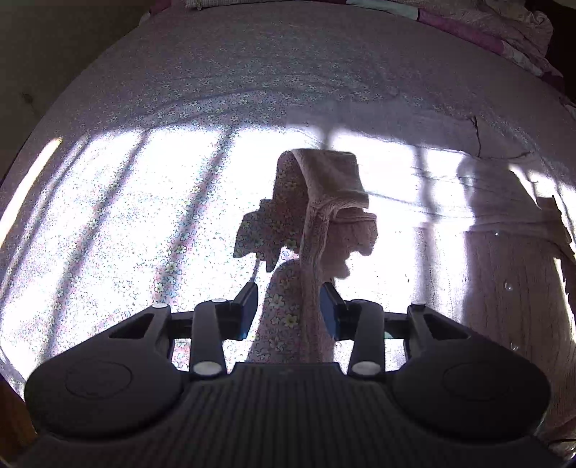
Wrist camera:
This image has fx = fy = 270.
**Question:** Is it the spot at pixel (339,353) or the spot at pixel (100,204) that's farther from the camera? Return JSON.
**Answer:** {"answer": "spot at pixel (100,204)"}

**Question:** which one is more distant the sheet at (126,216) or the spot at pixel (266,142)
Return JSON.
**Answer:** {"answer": "spot at pixel (266,142)"}

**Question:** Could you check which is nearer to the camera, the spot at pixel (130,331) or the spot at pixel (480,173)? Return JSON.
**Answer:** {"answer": "spot at pixel (130,331)"}

